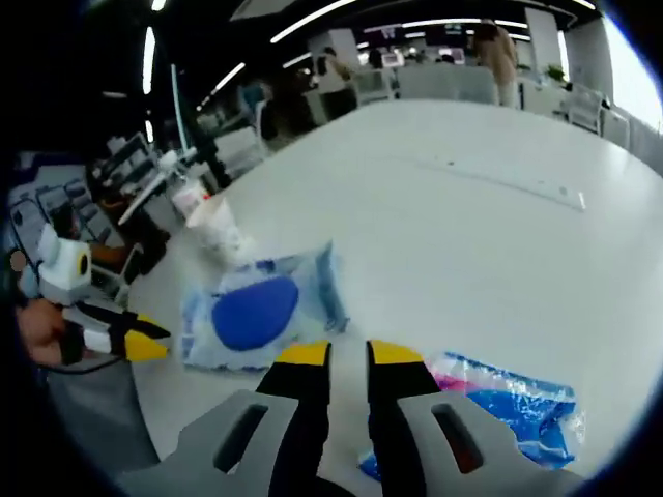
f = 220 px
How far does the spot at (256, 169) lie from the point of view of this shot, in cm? 57.6 cm.
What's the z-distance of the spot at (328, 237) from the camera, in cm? 26.3 cm.
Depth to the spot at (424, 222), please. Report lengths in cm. 23.6 cm.
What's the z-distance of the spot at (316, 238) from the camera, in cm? 26.9 cm.
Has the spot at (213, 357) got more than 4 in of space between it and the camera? Yes.
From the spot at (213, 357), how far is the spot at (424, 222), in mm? 268 mm.
